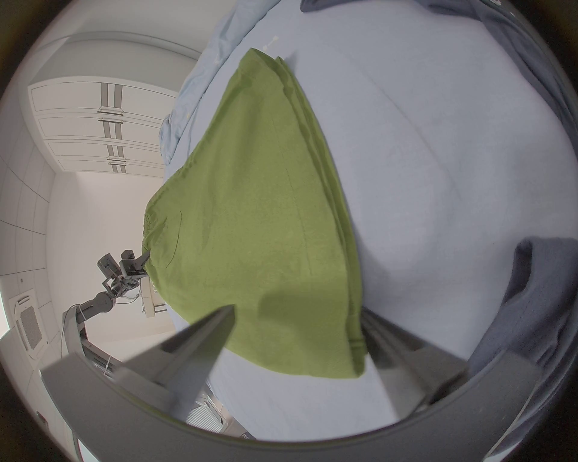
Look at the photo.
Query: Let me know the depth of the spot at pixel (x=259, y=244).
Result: 4.9 in
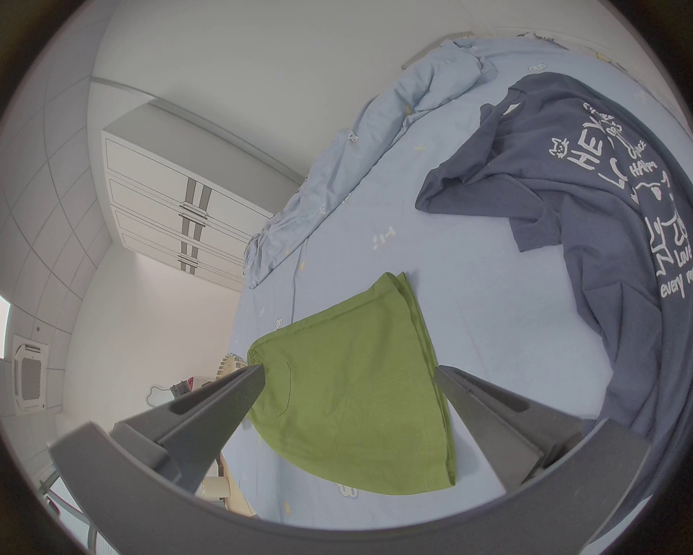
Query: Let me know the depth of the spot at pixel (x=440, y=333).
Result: 7.6 in
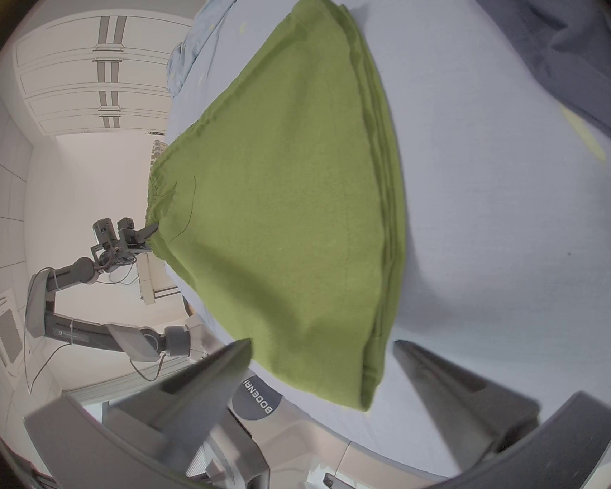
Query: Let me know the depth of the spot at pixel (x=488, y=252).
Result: 2.2 in
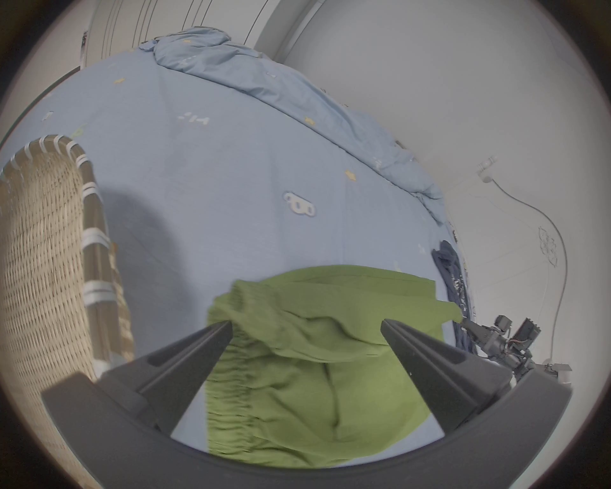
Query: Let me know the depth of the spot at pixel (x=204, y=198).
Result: 6.0 in
